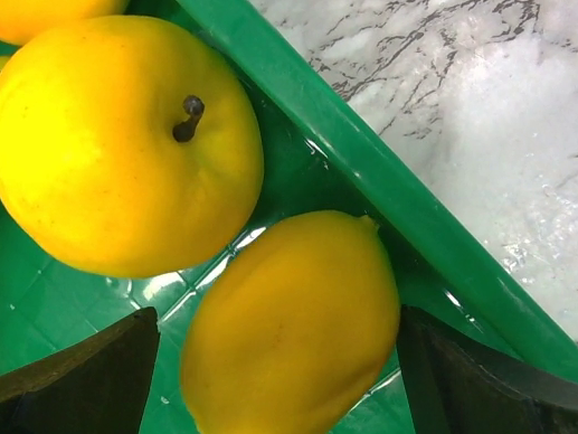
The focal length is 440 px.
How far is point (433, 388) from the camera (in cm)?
11.4
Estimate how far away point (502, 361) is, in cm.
9.4
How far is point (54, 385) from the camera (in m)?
0.086
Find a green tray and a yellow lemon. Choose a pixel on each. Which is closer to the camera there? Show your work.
Green tray: pixel (18, 307), depth ≈ 20.7 cm
Yellow lemon: pixel (291, 335), depth ≈ 11.3 cm
Comparison: 11.3 < 20.7
Closer to the camera: yellow lemon
